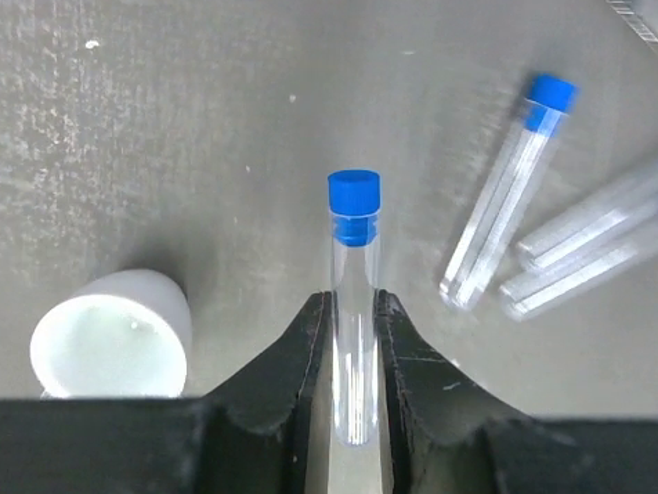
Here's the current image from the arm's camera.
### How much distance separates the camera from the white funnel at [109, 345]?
7.0 in.

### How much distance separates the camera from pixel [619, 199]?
7.3 in.

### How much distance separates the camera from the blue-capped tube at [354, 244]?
5.3 in.

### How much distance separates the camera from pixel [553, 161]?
7.1 in.

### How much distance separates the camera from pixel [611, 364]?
8.3 in.

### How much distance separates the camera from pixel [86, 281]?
7.8 in.

